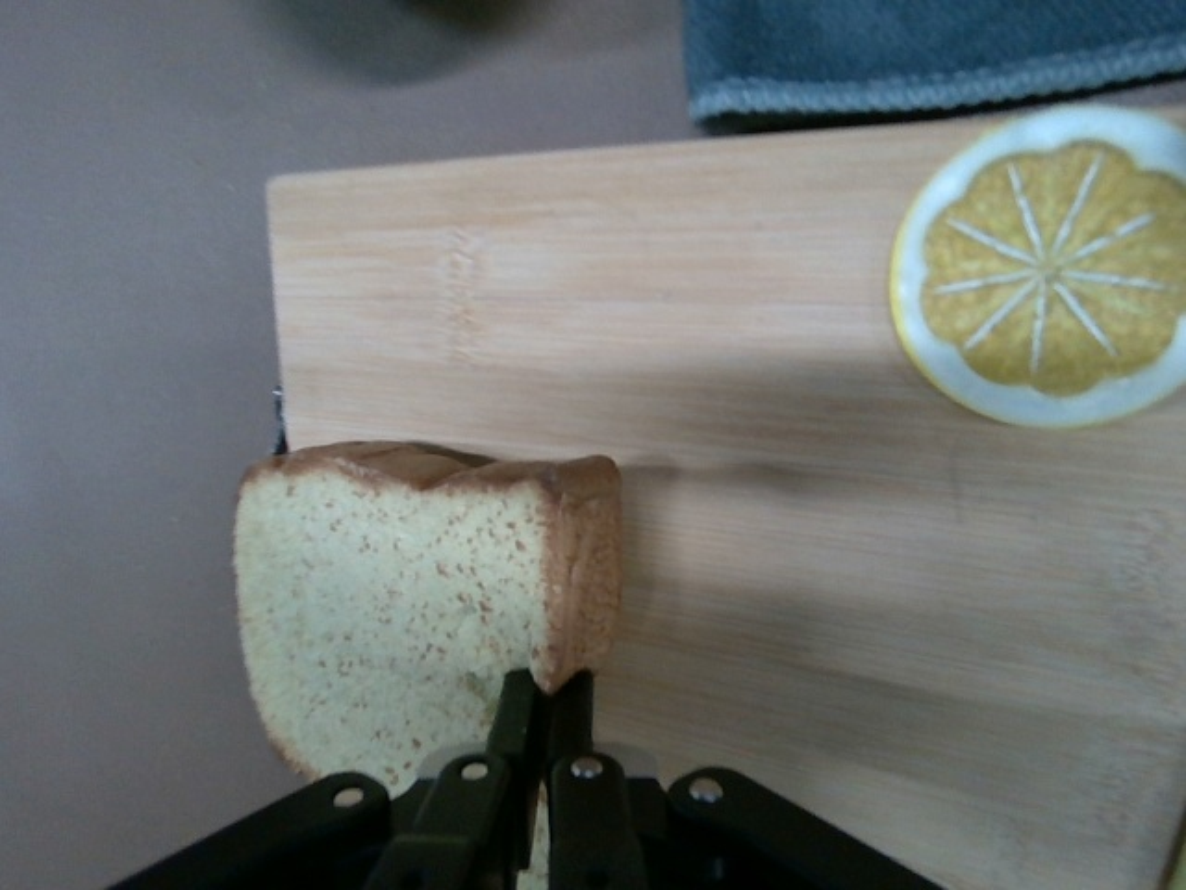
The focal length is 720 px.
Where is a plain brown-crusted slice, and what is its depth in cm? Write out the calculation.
Position in the image: (410, 573)
Edge pixels: (428, 449), (428, 751)
Apparent span = 751 - 449 = 302 px
Actual span ≈ 7.2 cm
Distance from the camera = focal length · actual span / apparent span = 720 · 7.2 / 302 = 17.2 cm
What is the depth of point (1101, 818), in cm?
15.1
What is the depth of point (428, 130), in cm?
20.0
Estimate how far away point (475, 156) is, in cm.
19.5
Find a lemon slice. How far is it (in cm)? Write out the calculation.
Position in the image: (1040, 273)
Edge pixels: (1038, 114), (1038, 425)
Apparent span = 425 - 114 = 311 px
Actual span ≈ 5.8 cm
Distance from the camera = focal length · actual span / apparent span = 720 · 5.8 / 311 = 13.4 cm
